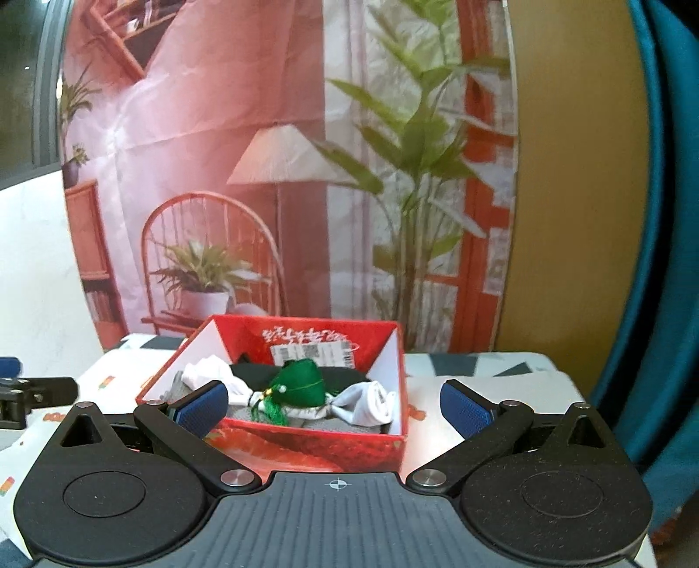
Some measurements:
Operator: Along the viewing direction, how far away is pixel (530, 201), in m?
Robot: 0.569 m.
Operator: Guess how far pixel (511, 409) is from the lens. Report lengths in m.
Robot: 0.084 m.
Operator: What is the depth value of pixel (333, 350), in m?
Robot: 0.518 m.
